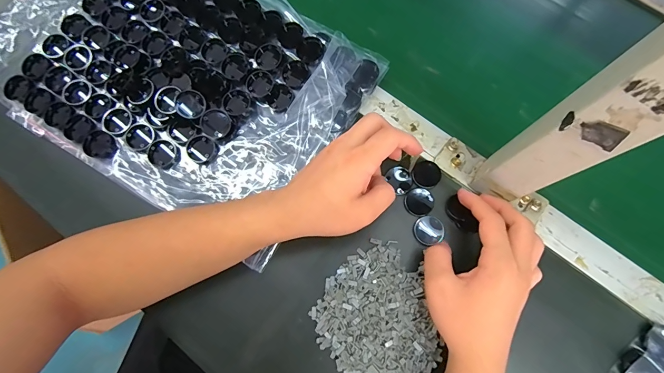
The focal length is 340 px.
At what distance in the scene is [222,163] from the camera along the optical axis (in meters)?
0.362

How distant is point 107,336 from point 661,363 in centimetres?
124.1

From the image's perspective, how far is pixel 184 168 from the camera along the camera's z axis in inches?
14.21

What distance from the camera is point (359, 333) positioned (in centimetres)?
32.4

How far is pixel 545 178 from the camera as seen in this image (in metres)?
0.270

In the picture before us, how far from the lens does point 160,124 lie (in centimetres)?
36.5

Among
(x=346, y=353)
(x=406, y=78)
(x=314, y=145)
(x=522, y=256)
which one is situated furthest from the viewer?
(x=406, y=78)

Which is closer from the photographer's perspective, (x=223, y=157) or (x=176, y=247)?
(x=176, y=247)

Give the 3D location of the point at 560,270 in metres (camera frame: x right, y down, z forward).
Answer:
(0.232, 0.085, 0.343)

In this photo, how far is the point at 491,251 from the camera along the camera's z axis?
0.279 meters

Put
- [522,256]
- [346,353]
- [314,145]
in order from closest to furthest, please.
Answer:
1. [522,256]
2. [346,353]
3. [314,145]

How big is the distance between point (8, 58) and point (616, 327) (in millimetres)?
719

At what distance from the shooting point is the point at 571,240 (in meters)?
0.347

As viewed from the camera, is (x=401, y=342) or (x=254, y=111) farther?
(x=254, y=111)

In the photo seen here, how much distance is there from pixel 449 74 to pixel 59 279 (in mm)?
435

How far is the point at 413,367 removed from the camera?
1.032ft

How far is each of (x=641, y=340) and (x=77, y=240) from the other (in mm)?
527

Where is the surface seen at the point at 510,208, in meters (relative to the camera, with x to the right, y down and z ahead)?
(0.169, 0.021, 0.320)

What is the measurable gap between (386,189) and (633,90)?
0.607 feet

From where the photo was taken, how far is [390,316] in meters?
0.323

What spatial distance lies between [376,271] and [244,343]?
5.84 inches

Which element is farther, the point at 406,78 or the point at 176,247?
the point at 406,78

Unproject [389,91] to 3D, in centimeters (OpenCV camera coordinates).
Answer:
(6.6, -11.0, 39.0)
